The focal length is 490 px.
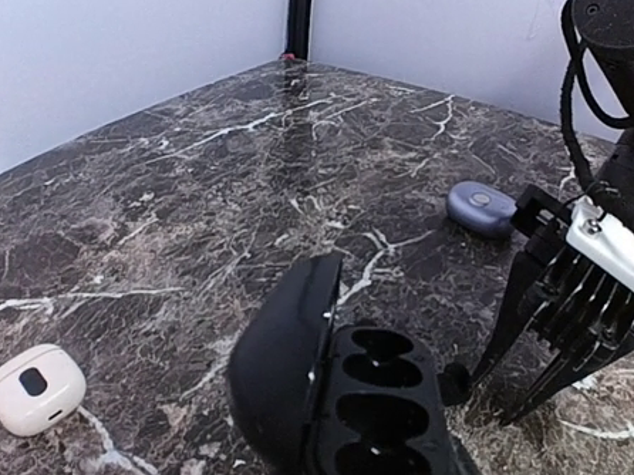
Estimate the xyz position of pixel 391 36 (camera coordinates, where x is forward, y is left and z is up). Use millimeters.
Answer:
(746, -119, 329)

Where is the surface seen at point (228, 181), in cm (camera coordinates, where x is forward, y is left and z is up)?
(43.1, 8.0, 5.0)

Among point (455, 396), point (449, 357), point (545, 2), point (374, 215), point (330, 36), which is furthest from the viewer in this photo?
point (330, 36)

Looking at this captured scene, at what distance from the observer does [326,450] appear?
0.067 meters

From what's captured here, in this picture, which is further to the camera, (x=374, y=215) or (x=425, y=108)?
(x=425, y=108)

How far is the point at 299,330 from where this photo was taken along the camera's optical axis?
81 millimetres

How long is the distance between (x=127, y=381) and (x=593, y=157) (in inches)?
21.60

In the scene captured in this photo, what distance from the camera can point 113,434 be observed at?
0.220 metres

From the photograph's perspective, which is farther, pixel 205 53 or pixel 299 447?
pixel 205 53

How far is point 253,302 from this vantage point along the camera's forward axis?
30.7 cm

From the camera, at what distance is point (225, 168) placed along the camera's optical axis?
449 millimetres

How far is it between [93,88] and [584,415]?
1.901 ft

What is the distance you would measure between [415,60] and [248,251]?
21.06 inches

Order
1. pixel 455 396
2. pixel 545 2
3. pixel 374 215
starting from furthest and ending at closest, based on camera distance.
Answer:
pixel 545 2 → pixel 374 215 → pixel 455 396

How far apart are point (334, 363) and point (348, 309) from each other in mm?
219

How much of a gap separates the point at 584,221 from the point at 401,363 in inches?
4.28

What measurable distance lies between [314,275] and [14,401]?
200mm

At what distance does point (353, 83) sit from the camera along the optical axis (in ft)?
2.240

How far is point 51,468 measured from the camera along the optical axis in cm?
19.9

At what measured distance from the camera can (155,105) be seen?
57.8cm

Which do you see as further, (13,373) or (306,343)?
(13,373)

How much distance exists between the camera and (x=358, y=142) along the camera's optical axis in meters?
0.508

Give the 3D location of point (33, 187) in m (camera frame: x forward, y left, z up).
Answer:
(0.408, 0.269, 0.043)
